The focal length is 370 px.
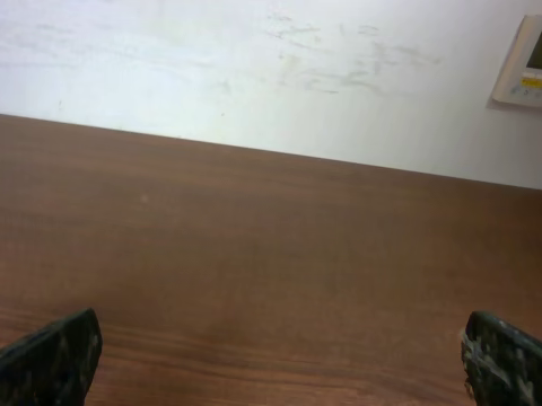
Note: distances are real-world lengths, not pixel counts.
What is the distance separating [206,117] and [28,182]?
10.50 inches

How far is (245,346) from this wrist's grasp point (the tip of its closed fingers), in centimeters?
20.9

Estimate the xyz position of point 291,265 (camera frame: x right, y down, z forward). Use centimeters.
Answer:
(2.2, 6.4, 37.8)

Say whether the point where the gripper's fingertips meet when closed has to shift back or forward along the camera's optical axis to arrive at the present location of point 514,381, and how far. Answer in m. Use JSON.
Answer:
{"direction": "back", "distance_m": 0.021}

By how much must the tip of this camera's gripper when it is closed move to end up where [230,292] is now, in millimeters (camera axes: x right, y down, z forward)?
(-39, 47, 241)

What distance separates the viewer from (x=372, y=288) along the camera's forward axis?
1.193 feet

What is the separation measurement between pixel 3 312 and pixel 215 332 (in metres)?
0.16

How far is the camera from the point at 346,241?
42.8cm

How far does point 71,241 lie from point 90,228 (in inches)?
1.06

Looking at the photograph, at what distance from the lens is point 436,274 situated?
0.40 meters

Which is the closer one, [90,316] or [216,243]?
[90,316]

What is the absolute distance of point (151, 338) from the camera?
28.3cm

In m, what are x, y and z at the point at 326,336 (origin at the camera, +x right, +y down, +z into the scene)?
(0.047, 0.112, 0.305)

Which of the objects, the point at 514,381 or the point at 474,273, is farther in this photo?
the point at 474,273

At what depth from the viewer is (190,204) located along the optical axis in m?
0.45

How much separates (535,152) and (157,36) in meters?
0.64

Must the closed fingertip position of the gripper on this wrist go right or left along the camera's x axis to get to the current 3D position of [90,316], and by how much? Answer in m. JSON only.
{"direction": "left", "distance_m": 0.048}

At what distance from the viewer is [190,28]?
53.5 centimetres

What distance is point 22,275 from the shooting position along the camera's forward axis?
12.67 inches

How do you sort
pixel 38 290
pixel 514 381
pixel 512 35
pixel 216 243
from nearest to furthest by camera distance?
pixel 514 381, pixel 38 290, pixel 216 243, pixel 512 35

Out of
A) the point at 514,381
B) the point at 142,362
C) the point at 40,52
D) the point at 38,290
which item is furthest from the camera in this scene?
the point at 40,52

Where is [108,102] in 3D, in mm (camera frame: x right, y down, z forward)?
(-260, -163, 595)

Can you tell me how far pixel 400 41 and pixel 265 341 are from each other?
46.4cm

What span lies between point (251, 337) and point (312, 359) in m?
0.05

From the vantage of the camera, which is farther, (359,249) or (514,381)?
(359,249)

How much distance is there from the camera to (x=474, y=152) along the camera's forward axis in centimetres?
61.0

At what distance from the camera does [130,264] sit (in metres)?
0.35
